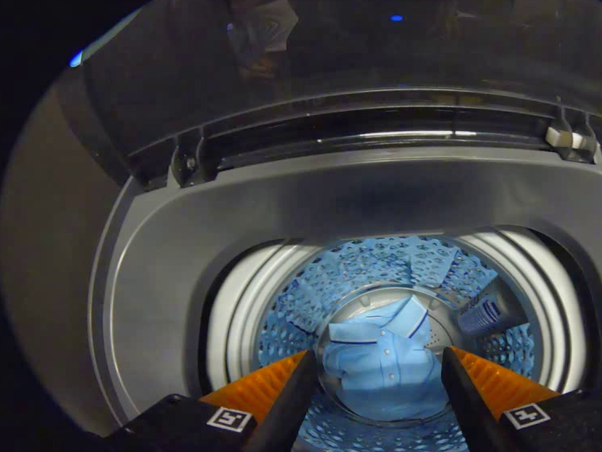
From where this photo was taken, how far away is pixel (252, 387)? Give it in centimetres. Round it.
It's about 10 centimetres away.
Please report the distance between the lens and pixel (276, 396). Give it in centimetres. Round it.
It's 9 centimetres away.
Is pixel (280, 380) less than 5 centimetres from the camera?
No
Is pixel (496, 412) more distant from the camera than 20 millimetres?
Yes
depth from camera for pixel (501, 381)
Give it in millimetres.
I'd say 69 millimetres.
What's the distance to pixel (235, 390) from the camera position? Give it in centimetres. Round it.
Looks like 10 centimetres.
